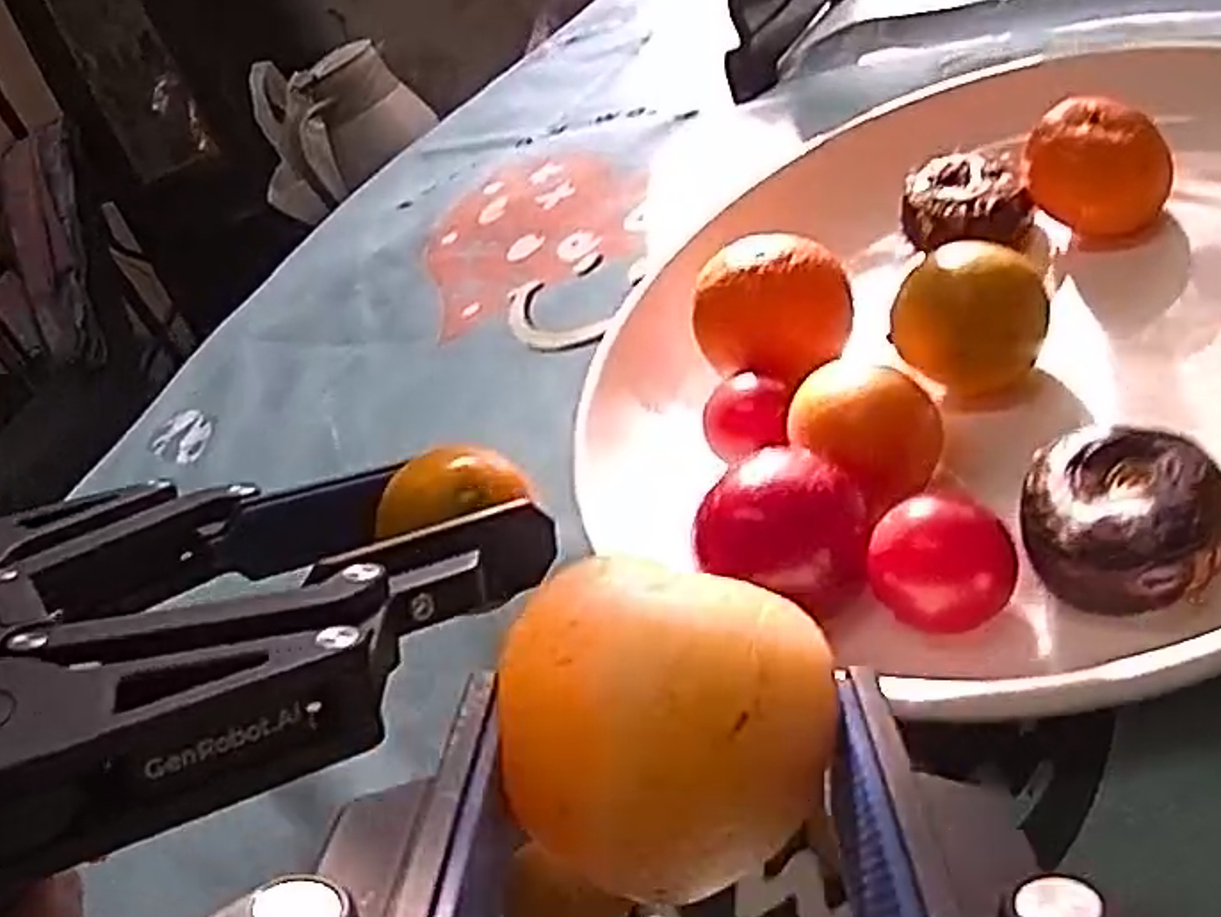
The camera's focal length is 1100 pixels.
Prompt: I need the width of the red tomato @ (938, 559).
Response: 0.031 m

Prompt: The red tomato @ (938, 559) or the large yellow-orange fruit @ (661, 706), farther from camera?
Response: the red tomato

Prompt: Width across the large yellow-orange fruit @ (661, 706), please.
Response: 0.035 m

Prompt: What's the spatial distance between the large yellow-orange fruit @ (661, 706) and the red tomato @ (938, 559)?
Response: 0.122 m

